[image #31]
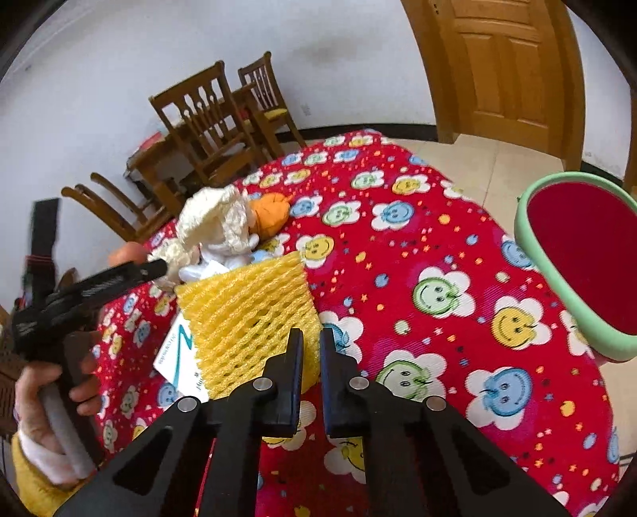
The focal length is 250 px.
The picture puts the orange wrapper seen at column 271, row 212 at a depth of 23.4 centimeters.
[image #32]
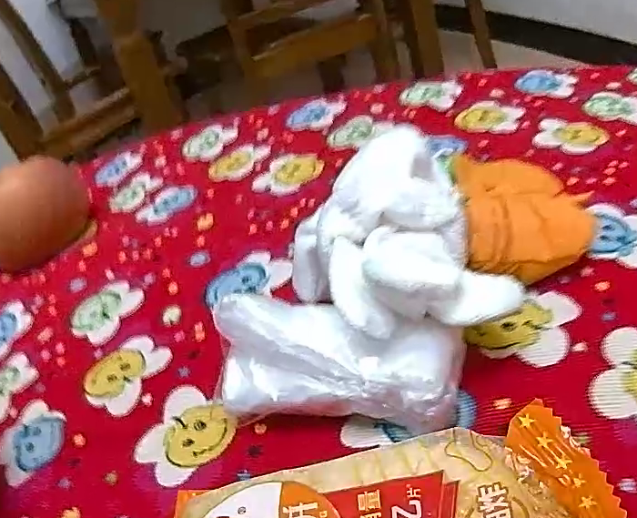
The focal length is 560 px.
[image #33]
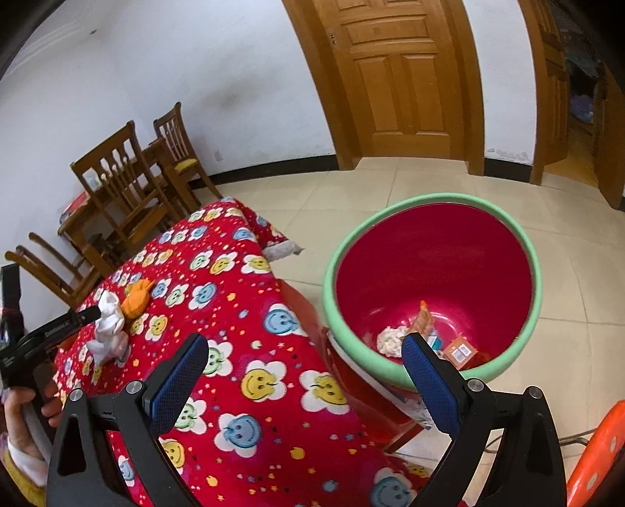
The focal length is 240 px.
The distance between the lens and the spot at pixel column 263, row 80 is 125.0 centimeters.
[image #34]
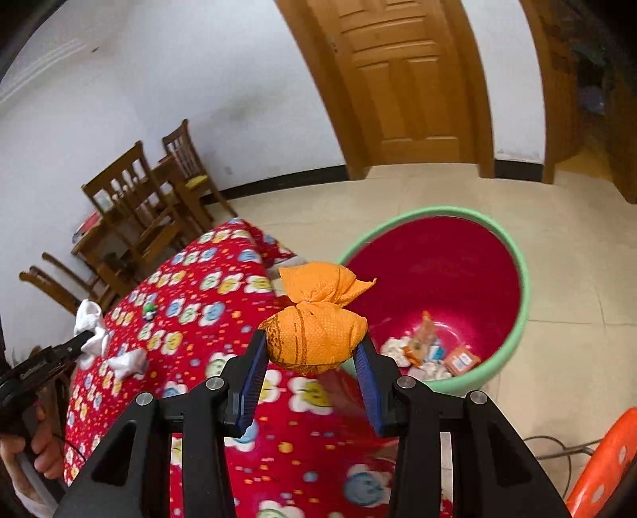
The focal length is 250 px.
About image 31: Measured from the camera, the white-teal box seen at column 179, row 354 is 13.8 centimeters away.
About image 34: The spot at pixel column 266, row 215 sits 175.0 centimeters from the camera.
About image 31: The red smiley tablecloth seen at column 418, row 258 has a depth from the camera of 15.8 centimeters.
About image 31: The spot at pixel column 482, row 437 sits 4.5 centimeters from the camera.
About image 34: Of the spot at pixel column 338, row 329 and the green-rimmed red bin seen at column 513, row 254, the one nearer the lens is the spot at pixel column 338, row 329.
